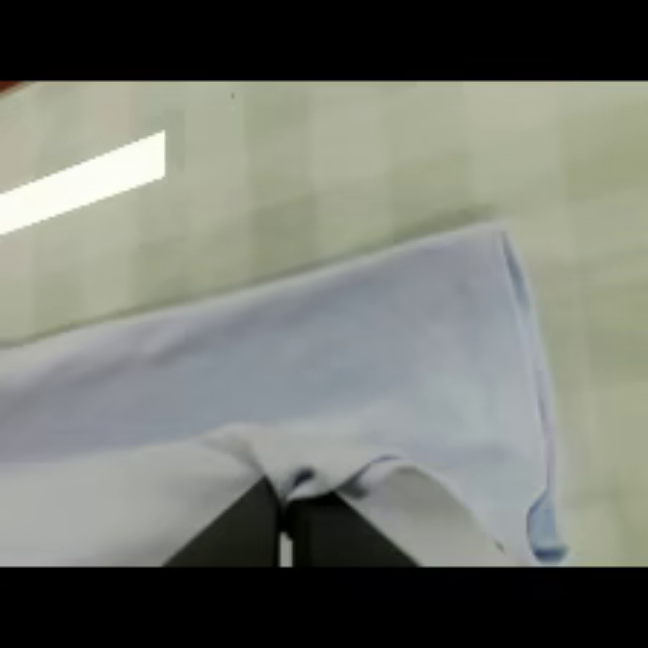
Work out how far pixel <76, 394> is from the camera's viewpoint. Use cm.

roughly 37.9 cm

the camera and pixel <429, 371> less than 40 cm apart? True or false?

true

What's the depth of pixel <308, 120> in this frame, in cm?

roughly 35.1 cm

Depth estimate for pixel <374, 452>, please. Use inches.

roughly 11.6 in

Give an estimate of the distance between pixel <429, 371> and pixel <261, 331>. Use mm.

roughly 88 mm

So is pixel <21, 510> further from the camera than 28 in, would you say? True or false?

false

